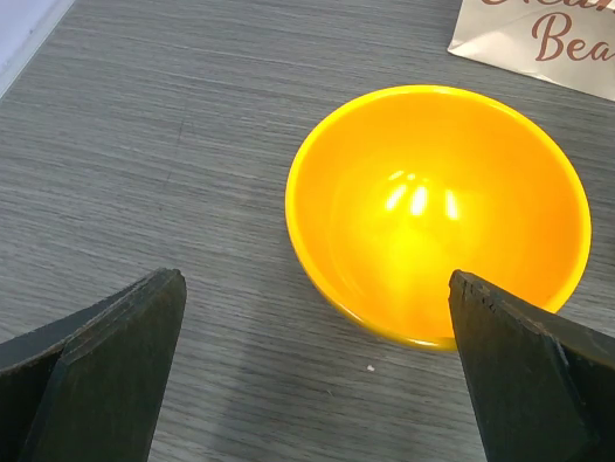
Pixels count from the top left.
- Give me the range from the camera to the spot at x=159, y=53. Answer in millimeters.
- Roughly 295 millimeters.
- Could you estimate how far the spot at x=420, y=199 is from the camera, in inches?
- It's about 8.3 inches away.
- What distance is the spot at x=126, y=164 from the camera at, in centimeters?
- Around 25.4 centimeters.
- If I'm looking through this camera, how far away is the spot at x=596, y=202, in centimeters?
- Depth: 22.7 centimeters.
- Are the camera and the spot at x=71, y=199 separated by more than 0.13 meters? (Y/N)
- Y
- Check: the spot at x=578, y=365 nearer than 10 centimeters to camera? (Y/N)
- Y
